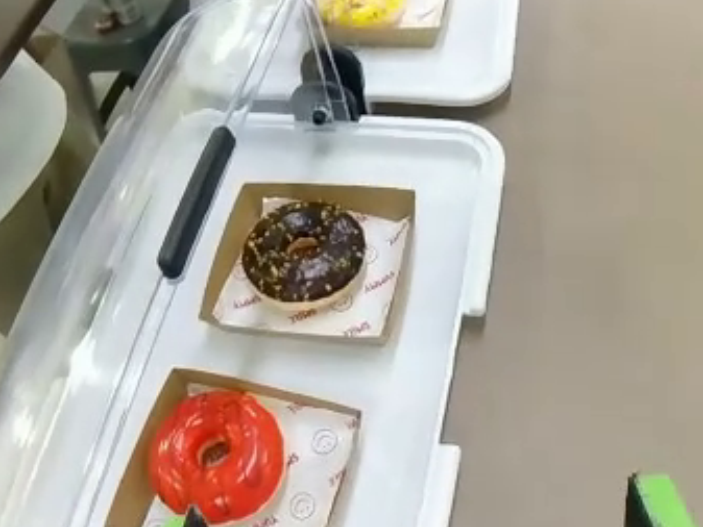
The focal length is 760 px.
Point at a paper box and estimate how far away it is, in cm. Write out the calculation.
Location: (230, 305)
Endpoints: (216, 250), (409, 269)
Size in pixels = √((409 − 216)² + (269 − 250)²) = 194 px
True size ≈ 14.7 cm
Depth = focal length × true size ÷ size in pixels = 760 × 14.7 ÷ 194 = 57.6 cm
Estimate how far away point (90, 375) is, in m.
0.35
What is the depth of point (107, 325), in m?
0.36
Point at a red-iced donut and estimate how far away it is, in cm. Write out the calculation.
Location: (215, 461)
Endpoints: (170, 507), (265, 411)
Size in pixels = √((265 − 170)² + (507 − 411)²) = 135 px
True size ≈ 8.9 cm
Depth = focal length × true size ÷ size in pixels = 760 × 8.9 ÷ 135 = 50.1 cm
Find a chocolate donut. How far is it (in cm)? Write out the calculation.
Location: (303, 253)
Endpoints: (257, 291), (351, 215)
Size in pixels = √((351 − 257)² + (291 − 215)²) = 121 px
True size ≈ 9.1 cm
Depth = focal length × true size ÷ size in pixels = 760 × 9.1 ÷ 121 = 57.2 cm
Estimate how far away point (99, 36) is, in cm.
162.2
